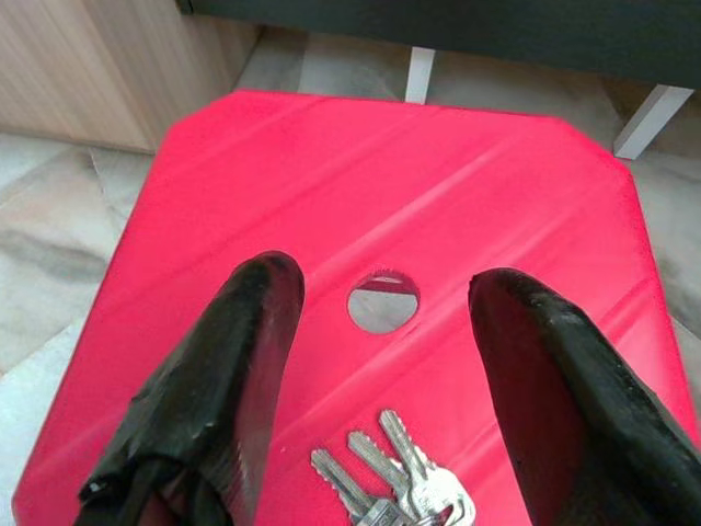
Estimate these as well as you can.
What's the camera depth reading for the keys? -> About 15.5 centimeters.
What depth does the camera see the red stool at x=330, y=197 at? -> That's 22.1 centimeters.
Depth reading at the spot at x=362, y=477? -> It's roughly 15.8 centimeters from the lens.
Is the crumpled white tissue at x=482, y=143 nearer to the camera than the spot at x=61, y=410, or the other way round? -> The camera can't see the crumpled white tissue from here.
